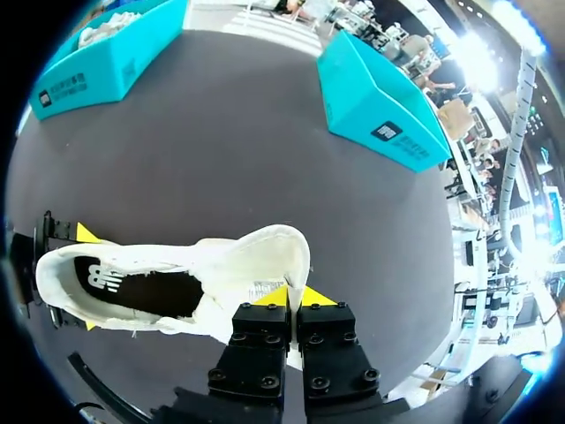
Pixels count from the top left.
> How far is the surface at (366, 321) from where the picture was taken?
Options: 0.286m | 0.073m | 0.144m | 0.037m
0.286m
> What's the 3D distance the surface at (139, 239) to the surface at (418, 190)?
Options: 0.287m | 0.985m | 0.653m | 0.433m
0.653m
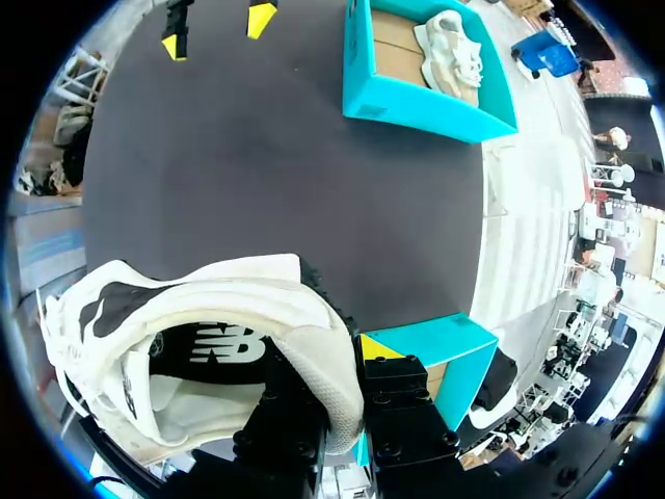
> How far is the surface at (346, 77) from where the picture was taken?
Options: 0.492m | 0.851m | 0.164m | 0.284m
0.284m
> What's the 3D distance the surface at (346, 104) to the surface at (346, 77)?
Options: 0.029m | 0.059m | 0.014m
0.059m
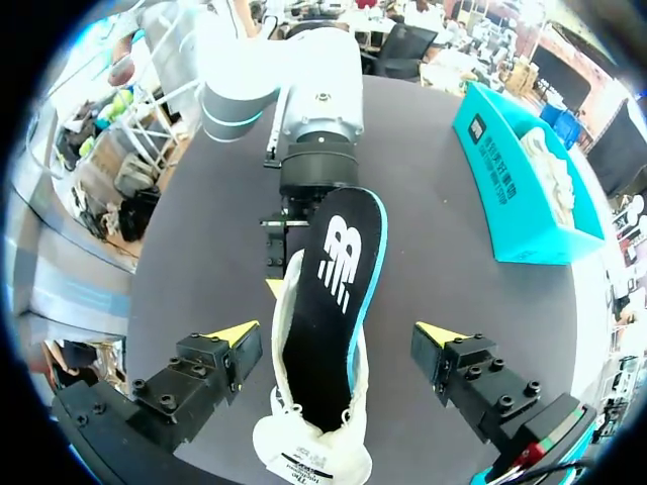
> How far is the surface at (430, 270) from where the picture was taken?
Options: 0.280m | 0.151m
0.280m
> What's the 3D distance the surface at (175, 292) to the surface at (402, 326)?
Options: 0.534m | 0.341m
0.341m
